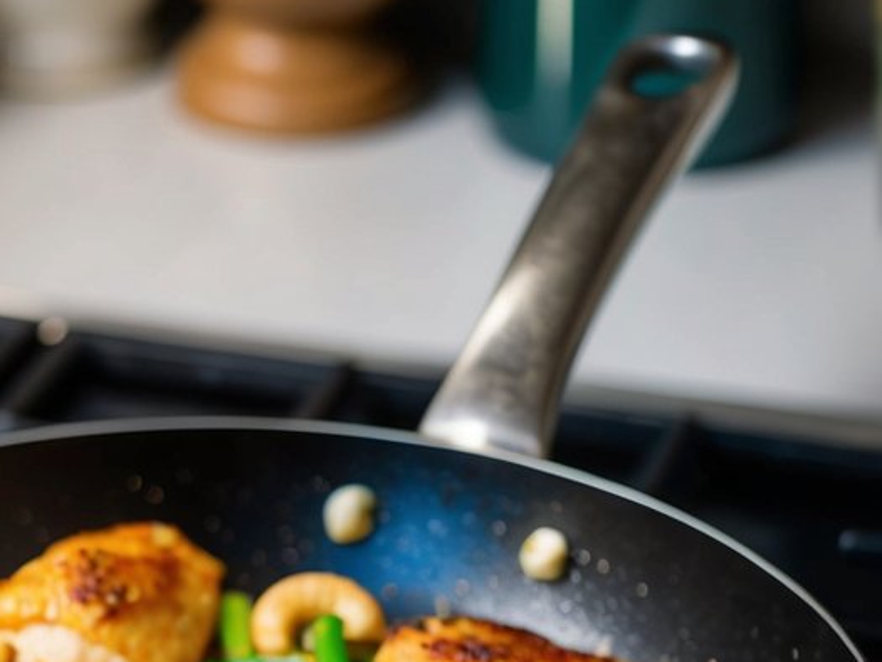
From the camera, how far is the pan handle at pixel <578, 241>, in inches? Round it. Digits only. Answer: 34
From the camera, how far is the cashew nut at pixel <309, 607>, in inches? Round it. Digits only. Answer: 33
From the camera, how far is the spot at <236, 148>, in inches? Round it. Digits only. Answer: 44
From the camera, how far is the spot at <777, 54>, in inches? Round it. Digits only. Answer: 41
